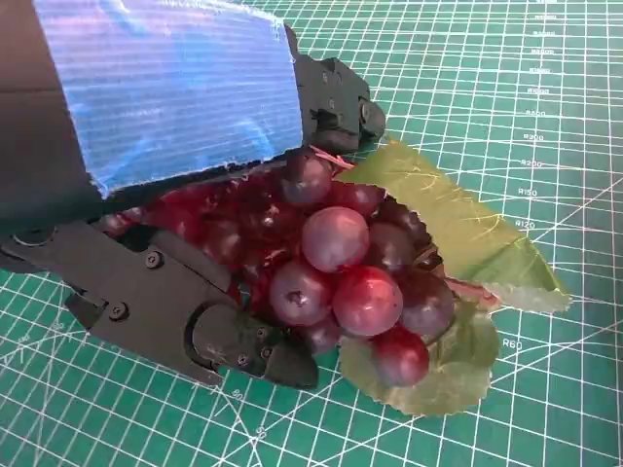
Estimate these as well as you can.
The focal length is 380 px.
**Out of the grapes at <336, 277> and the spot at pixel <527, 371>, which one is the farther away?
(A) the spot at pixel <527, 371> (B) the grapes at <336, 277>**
(A) the spot at pixel <527, 371>

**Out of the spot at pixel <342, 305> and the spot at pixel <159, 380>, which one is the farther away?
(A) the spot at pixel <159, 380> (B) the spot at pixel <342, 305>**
(A) the spot at pixel <159, 380>

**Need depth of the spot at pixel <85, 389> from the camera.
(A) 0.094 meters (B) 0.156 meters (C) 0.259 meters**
(B) 0.156 meters

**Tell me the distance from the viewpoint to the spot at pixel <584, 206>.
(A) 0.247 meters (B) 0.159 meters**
(B) 0.159 meters

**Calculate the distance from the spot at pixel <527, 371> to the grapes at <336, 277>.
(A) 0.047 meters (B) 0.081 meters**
(B) 0.081 meters

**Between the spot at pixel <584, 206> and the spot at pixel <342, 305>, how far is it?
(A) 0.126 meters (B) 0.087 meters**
(A) 0.126 meters

